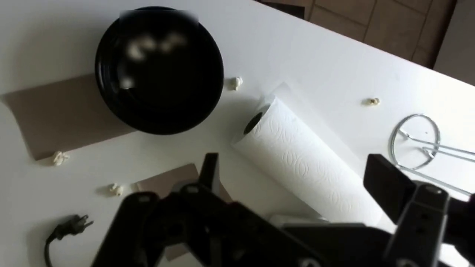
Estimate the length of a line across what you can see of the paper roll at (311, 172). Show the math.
Physical span ~ 9.9 cm
Endpoints: (294, 194), (331, 149)
Apparent span = sqrt((331 - 294)**2 + (194 - 149)**2) = 58 px
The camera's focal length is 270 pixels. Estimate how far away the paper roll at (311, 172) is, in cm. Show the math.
Depth = focal length * physical span / apparent span = 270 * 9.9 / 58 = 46.1 cm
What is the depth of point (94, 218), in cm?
46.4
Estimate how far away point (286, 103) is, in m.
0.505
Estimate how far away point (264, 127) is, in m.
0.422
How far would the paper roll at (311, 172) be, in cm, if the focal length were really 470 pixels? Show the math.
Depth = focal length * physical span / apparent span = 470 * 9.9 / 58 = 80.2 cm
